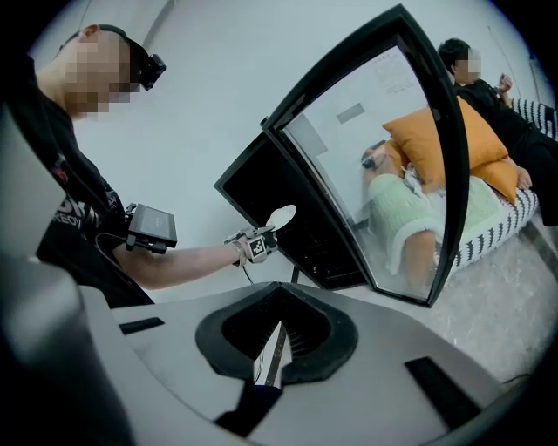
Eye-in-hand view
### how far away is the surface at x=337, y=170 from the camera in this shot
That's 32.1 cm.

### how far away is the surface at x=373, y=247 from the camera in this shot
That's 50.8 cm.

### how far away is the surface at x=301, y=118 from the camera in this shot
That's 26.3 cm.

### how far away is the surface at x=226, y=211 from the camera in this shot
That's 92.2 cm.

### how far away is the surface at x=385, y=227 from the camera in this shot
That's 41.9 cm.

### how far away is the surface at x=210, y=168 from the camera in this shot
That's 93.1 cm.

